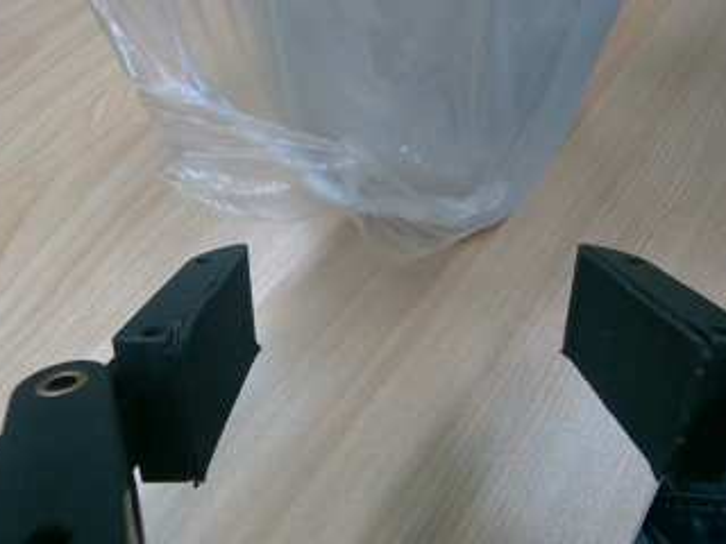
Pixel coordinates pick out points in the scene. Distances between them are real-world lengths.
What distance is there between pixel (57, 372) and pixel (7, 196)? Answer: ~19.1 cm
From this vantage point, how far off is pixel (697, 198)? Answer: ~19.1 cm
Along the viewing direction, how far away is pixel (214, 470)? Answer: ~15.4 cm
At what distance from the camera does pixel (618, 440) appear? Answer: ~14.9 cm
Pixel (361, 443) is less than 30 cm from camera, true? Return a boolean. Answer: true
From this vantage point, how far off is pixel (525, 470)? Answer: ~14.7 cm
